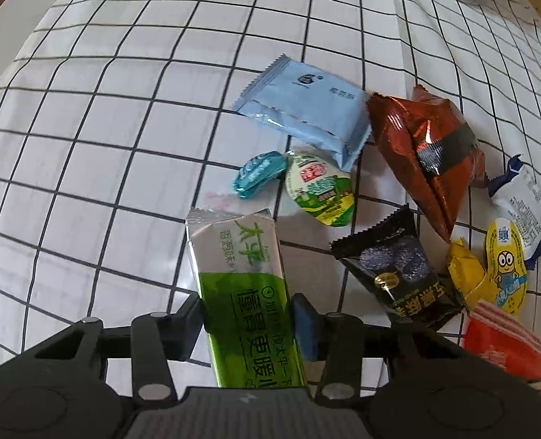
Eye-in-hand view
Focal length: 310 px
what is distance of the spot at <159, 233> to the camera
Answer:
17.1 cm
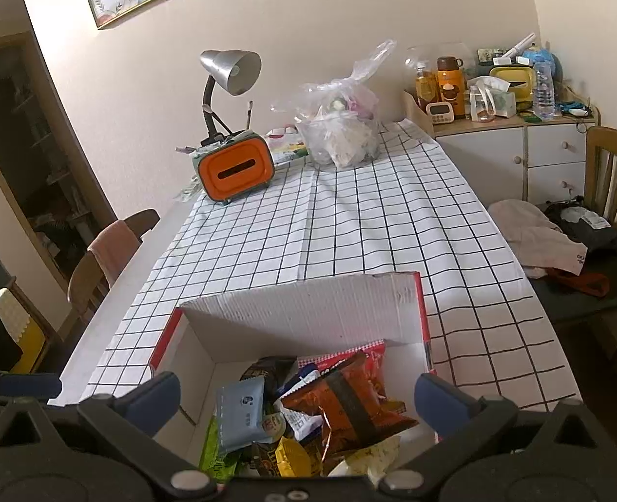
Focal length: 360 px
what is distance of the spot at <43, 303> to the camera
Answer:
186.7 cm
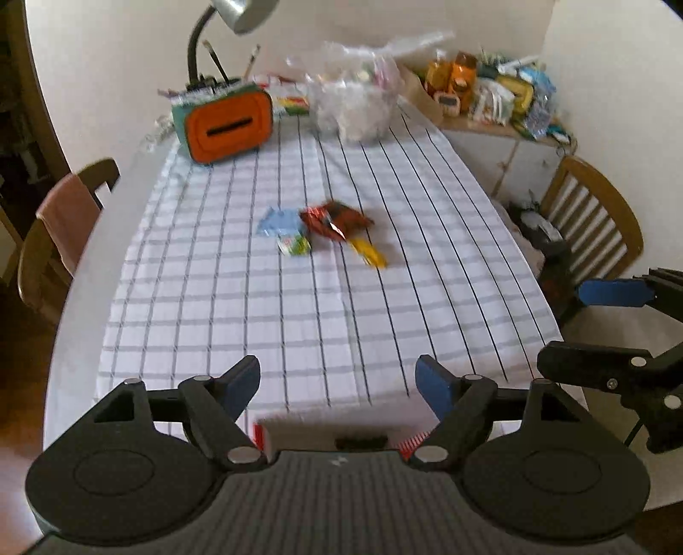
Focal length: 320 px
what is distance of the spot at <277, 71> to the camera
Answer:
84.5 cm
